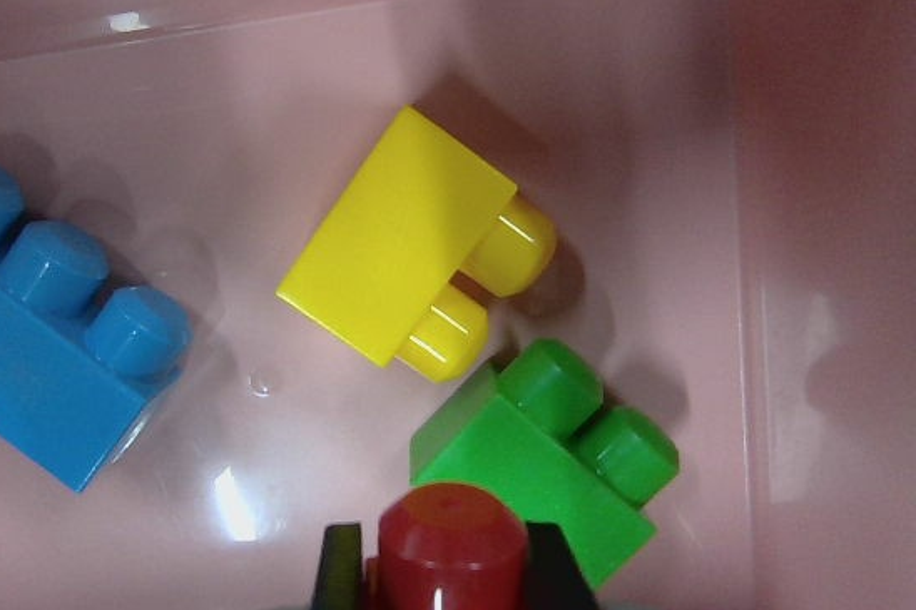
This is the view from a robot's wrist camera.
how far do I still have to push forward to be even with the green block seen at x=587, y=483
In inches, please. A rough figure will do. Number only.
2
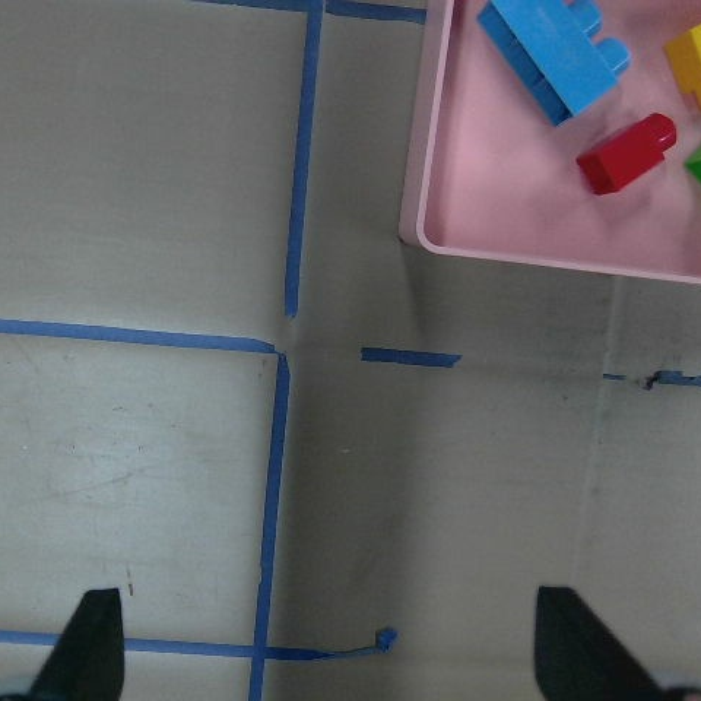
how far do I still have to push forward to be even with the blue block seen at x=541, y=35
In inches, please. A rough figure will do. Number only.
12
